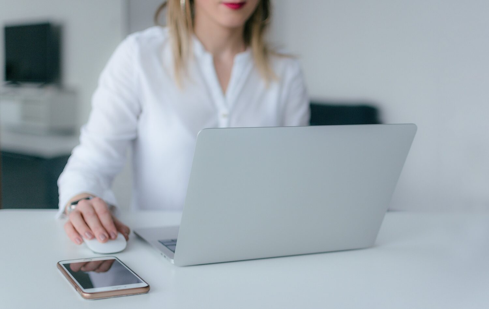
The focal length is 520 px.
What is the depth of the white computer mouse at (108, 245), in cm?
84.1
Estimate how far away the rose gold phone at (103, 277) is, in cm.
69.2
